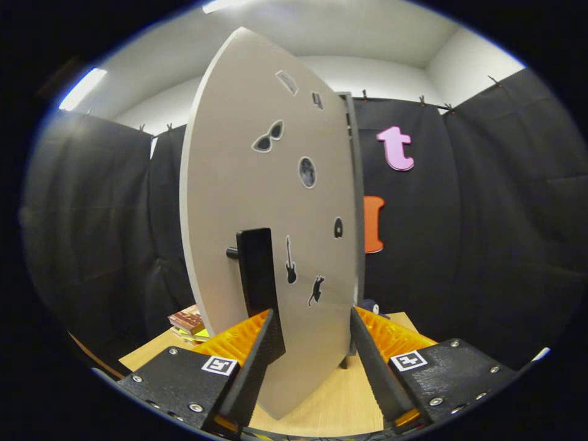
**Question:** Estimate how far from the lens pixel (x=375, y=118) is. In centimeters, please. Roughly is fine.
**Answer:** 92 centimeters

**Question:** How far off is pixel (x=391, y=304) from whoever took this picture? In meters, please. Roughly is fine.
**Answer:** 0.89 meters

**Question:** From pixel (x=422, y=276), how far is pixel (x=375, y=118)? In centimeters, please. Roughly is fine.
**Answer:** 102 centimeters

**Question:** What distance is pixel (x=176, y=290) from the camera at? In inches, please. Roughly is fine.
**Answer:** 37 inches

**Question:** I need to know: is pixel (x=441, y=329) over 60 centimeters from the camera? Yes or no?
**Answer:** Yes

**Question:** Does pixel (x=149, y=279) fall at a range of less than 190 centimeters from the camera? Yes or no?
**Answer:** Yes

